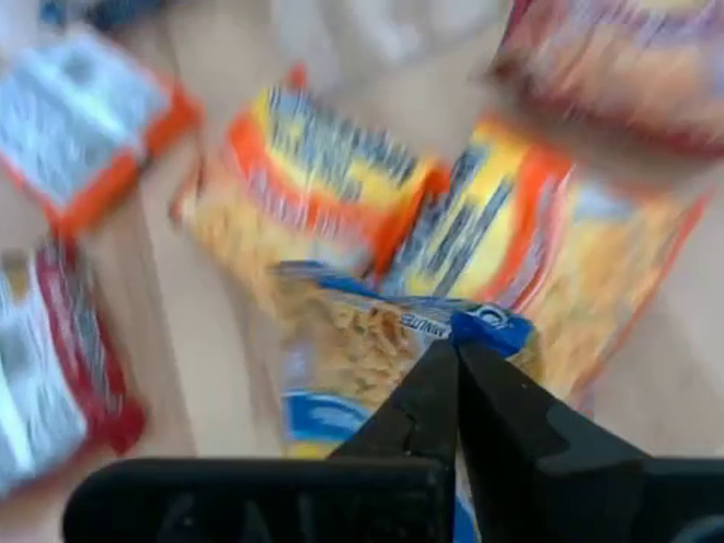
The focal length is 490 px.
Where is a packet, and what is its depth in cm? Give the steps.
Position in the image: (546, 243)
Endpoints: (451, 188), (644, 303)
Apparent size = √((644 - 451)² + (303 - 188)²) = 225 px
Physical size ≈ 9.4 cm
Depth = focal length · physical size / apparent size = 490 · 9.4 / 225 = 20.5 cm
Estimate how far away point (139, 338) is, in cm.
26.9
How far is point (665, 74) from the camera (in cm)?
21.2
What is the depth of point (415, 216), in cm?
22.7
